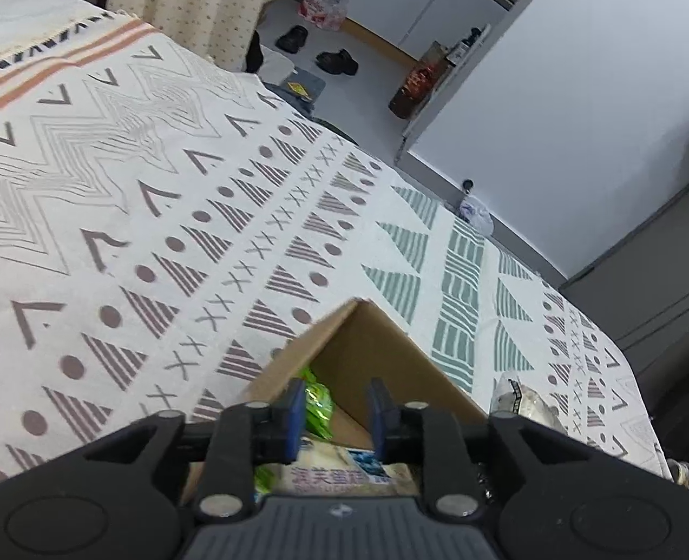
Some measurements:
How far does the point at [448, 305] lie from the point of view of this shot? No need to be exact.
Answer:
0.43 m
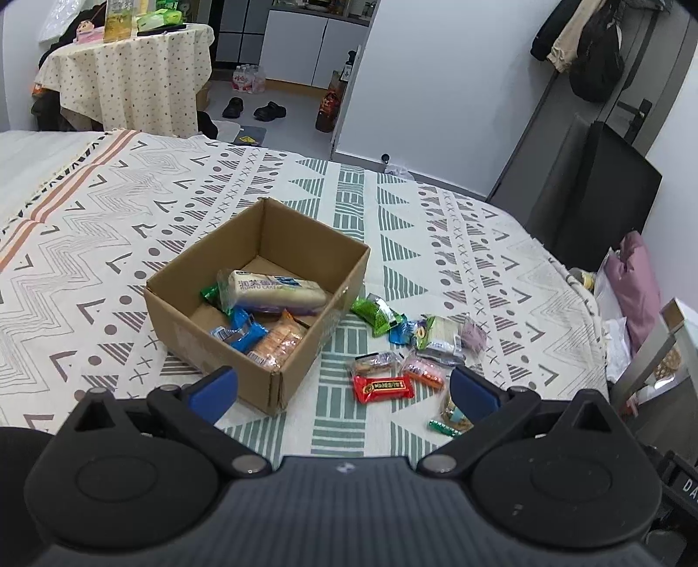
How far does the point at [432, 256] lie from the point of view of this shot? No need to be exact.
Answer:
0.54 m
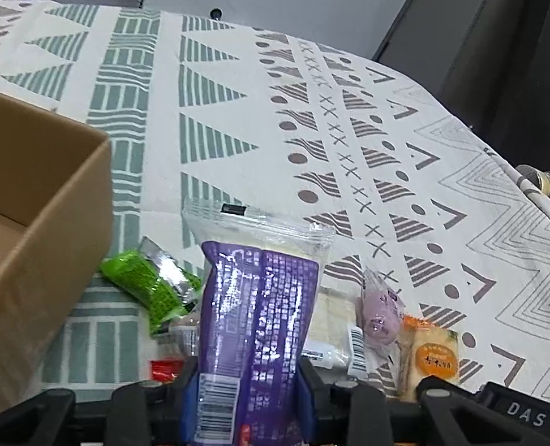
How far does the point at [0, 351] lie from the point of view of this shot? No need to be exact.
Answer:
0.13 m
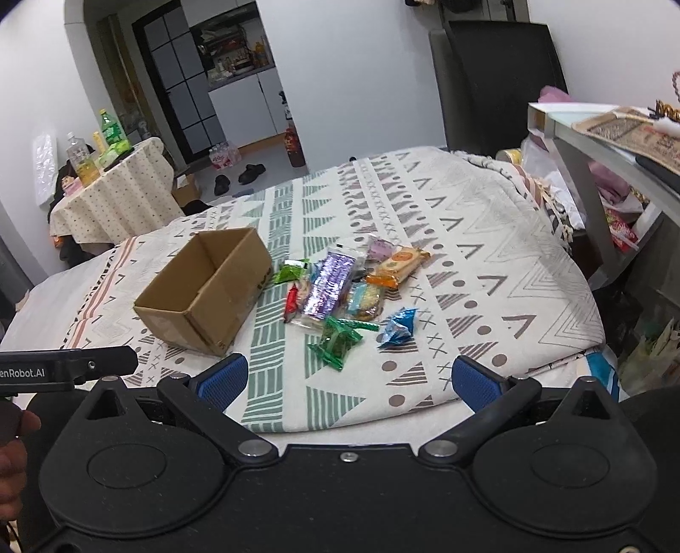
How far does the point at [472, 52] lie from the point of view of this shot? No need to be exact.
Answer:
0.61 m
